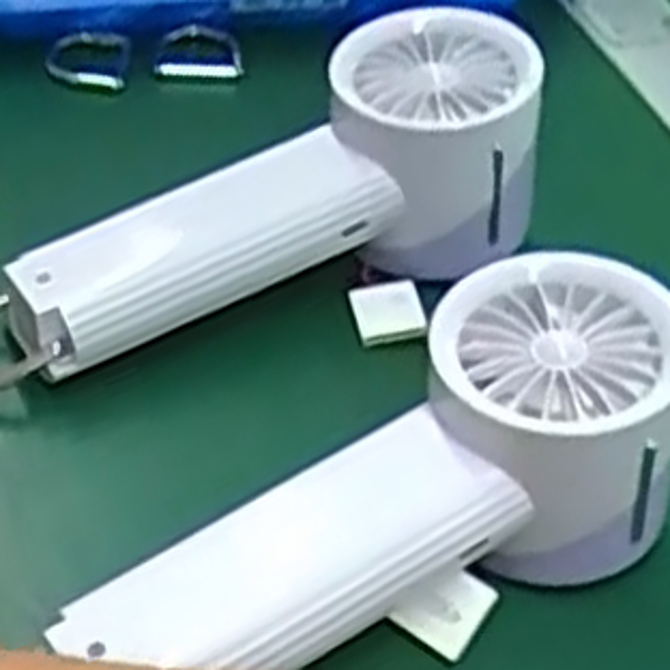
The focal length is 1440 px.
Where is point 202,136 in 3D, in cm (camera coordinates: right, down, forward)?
(-5.0, -7.6, 55.0)

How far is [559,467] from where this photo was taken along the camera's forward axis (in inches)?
13.75

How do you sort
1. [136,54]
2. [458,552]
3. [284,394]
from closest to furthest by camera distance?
[458,552] < [284,394] < [136,54]

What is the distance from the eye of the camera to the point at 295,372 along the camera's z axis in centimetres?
43.0

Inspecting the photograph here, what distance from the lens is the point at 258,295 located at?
0.433 m

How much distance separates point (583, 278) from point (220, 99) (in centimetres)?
20.8

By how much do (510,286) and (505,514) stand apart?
61 millimetres

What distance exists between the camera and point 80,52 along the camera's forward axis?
0.528 metres

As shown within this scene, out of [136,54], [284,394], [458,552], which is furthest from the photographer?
[136,54]

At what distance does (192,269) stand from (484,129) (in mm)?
92

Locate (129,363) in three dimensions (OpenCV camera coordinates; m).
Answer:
(-0.060, 0.008, 0.417)

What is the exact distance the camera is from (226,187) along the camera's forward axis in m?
0.436

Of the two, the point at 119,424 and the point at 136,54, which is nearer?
the point at 119,424

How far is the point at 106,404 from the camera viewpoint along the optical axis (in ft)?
1.360

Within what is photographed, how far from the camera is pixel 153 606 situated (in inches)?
13.28

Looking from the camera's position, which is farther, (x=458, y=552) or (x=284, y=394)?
(x=284, y=394)

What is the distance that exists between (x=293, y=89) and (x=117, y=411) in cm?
17.6

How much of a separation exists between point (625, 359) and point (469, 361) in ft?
0.124

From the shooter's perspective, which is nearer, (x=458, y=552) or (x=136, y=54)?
(x=458, y=552)

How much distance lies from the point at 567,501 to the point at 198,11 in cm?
26.5

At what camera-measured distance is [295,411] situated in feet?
1.393

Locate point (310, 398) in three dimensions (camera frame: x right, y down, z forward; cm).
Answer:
(-0.7, 1.9, 42.7)

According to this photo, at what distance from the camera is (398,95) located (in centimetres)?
43.6
